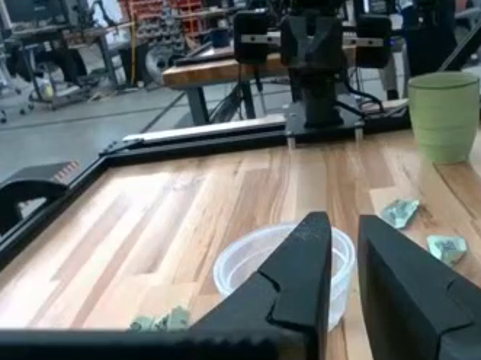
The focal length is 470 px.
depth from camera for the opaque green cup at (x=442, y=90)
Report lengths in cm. 56.6 centimeters
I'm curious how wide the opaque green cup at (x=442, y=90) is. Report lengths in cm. 8.2 centimeters
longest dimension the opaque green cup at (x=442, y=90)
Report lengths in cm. 11.5 centimeters
